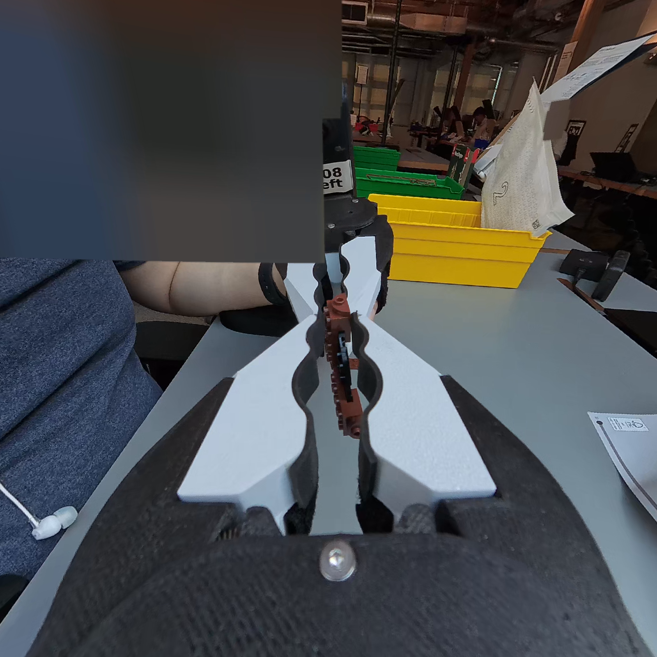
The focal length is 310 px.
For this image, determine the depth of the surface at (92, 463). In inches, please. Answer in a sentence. The depth is 9.2 in.
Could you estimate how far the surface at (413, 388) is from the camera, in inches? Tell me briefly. Looks like 3.5 in.
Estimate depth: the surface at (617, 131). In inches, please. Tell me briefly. 189.3 in, roughly.
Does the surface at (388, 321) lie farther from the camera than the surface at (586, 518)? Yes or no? yes
